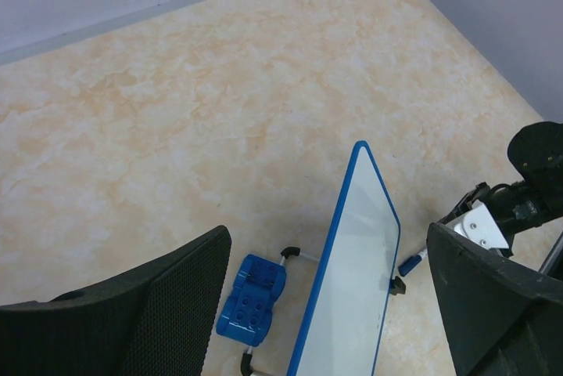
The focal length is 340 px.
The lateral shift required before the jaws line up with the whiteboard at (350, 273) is 2.0cm to the right.
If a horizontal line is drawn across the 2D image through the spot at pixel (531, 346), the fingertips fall above it.
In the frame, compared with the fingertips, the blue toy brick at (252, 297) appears lower.
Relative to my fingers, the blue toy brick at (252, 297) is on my left.
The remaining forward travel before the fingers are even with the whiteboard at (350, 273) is 5.9cm.
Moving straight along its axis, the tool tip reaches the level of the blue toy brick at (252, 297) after 6.9cm.
